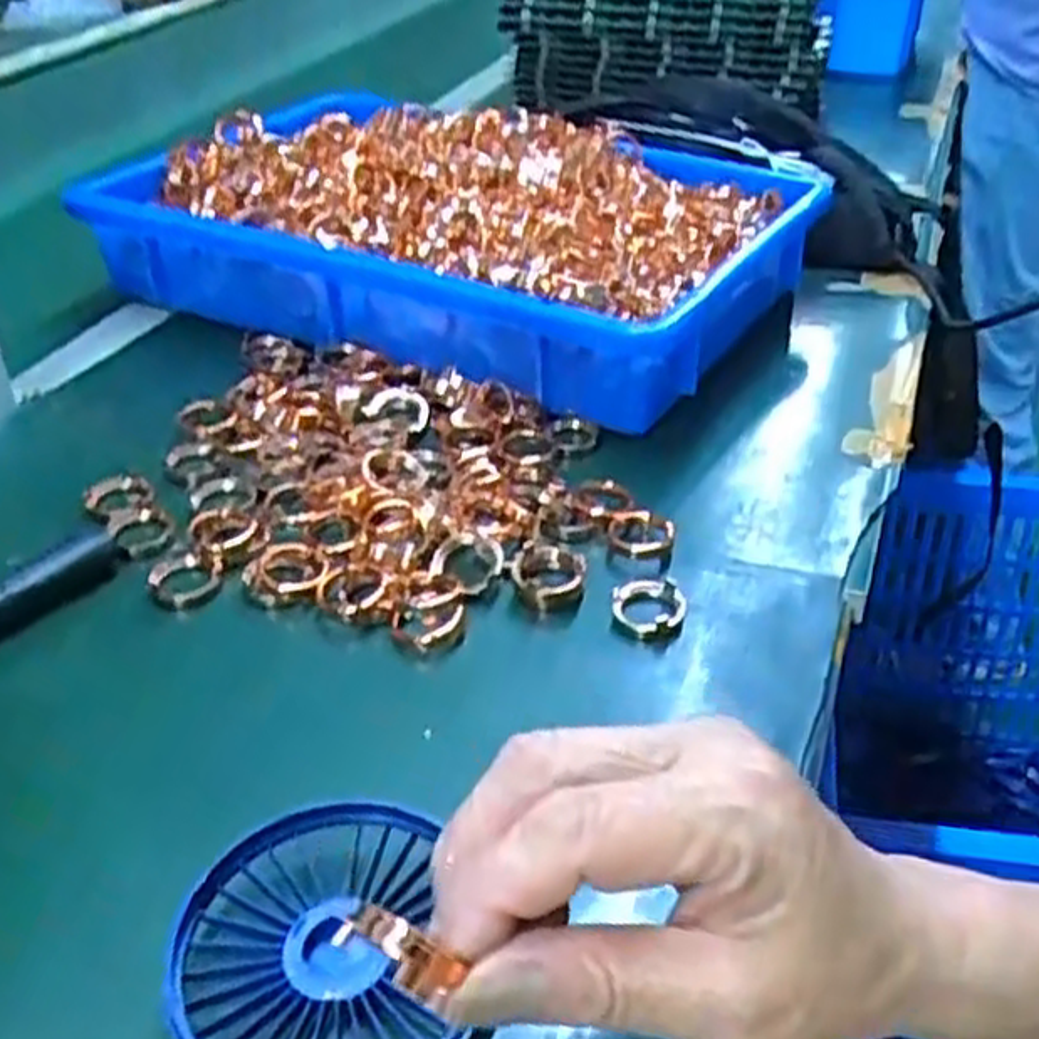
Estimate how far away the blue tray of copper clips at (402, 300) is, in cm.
65.0
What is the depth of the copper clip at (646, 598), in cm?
44.0
